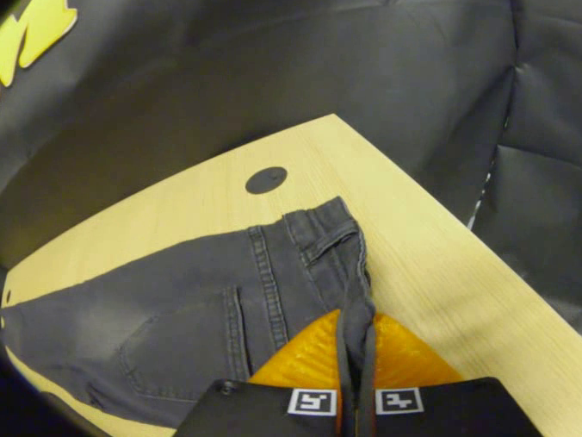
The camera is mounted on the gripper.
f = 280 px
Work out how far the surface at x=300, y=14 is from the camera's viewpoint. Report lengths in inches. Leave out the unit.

11.5

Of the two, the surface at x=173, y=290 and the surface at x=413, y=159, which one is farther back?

surface at x=413, y=159

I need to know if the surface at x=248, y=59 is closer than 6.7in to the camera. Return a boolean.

False

